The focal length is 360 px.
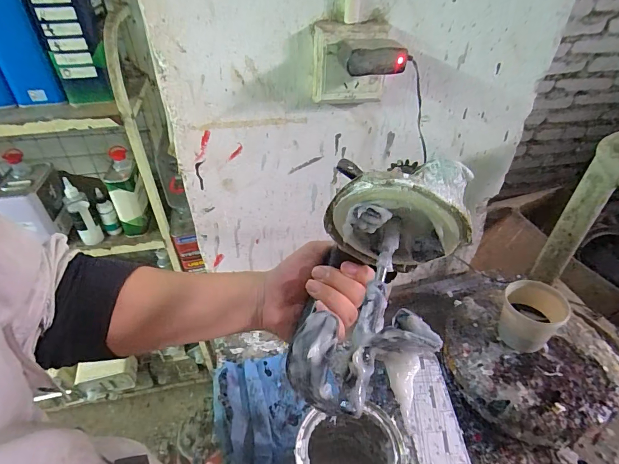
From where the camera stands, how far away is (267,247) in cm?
60.8

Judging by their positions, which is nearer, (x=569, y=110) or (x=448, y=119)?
(x=448, y=119)

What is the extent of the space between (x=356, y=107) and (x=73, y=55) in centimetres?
57.1

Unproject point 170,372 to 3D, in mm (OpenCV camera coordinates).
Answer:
(-546, 555, 1415)

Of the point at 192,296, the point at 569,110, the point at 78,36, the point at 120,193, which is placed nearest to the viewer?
the point at 192,296

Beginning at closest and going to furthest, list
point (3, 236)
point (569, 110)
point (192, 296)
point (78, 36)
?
point (3, 236) → point (192, 296) → point (78, 36) → point (569, 110)

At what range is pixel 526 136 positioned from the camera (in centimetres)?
126.5

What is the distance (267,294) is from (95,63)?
62.8cm

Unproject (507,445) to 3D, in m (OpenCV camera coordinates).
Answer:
(0.270, 0.292, 0.489)

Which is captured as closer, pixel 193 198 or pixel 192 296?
pixel 192 296

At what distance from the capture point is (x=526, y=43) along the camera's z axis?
44.2 cm

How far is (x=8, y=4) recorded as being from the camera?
59.5cm

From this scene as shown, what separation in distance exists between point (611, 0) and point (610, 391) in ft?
3.226

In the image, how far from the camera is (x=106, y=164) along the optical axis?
3.460 feet

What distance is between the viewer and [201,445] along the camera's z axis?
1146 millimetres

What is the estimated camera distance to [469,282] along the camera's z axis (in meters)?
0.689

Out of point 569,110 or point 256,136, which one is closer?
point 256,136

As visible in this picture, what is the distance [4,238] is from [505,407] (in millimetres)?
574

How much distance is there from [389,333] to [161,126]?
102.9 cm

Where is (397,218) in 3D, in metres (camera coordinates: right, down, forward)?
(0.075, -0.011, 0.305)

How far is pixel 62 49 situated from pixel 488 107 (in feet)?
2.444

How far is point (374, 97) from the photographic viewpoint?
456mm

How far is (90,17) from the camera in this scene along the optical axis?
65.1 centimetres
